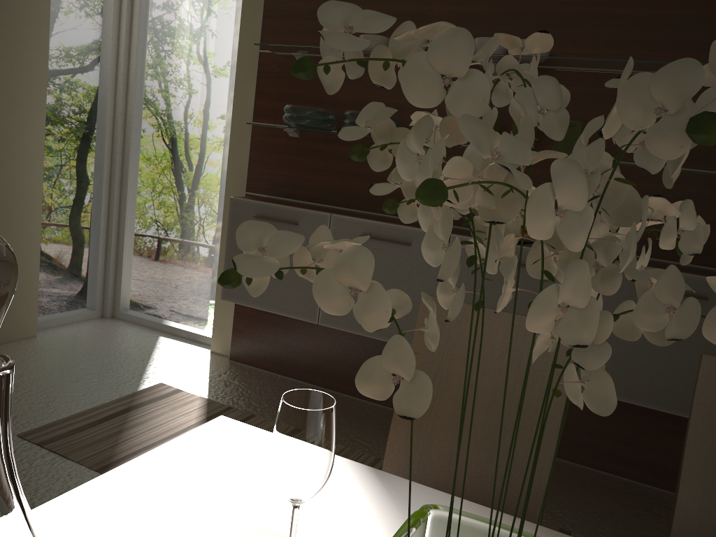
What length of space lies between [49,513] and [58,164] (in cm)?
352

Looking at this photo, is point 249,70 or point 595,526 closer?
point 595,526

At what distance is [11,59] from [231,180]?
1.32 metres

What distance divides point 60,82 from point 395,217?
2244mm

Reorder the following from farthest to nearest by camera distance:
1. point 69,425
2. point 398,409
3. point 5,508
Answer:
point 69,425, point 5,508, point 398,409

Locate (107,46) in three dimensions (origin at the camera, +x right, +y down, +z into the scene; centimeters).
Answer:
(-163, -145, 404)

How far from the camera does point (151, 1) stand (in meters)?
4.03

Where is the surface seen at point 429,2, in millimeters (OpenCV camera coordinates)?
(358, -1327, 3093)

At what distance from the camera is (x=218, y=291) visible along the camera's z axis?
153 inches

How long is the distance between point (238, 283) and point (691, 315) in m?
0.24

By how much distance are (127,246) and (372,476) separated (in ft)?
12.2

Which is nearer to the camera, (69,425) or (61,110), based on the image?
(69,425)

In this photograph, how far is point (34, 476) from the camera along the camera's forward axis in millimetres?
2314

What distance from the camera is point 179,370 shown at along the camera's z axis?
357cm

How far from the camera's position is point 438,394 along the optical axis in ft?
4.54

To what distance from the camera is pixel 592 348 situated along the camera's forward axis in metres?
0.35

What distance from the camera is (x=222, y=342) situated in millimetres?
3907

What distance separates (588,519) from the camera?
2.52 metres

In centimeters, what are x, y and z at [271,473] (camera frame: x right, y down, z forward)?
(-10, 23, 70)

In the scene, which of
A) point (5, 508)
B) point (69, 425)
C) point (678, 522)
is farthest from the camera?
point (69, 425)

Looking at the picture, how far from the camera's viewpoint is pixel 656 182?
2.74m

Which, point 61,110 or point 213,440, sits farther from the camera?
point 61,110

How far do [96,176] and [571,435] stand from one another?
10.9 feet
